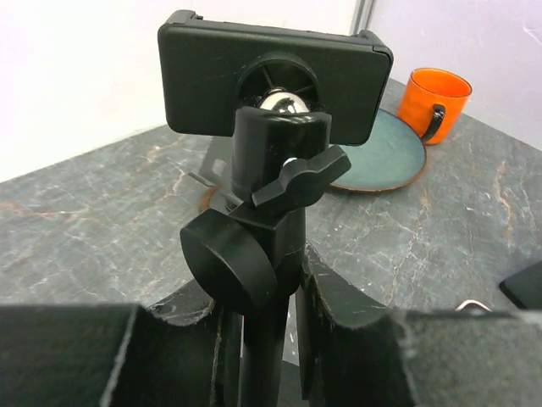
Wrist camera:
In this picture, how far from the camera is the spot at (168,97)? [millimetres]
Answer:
Approx. 109 mm.
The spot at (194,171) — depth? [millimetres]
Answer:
Approx. 422 mm.
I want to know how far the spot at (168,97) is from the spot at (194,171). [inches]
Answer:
Approx. 12.6 in.
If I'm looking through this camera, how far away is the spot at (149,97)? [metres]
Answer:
Approx. 0.482 m.
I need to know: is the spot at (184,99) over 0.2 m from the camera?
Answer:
No.
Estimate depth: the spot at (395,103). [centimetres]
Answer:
Approx. 59.3 cm.
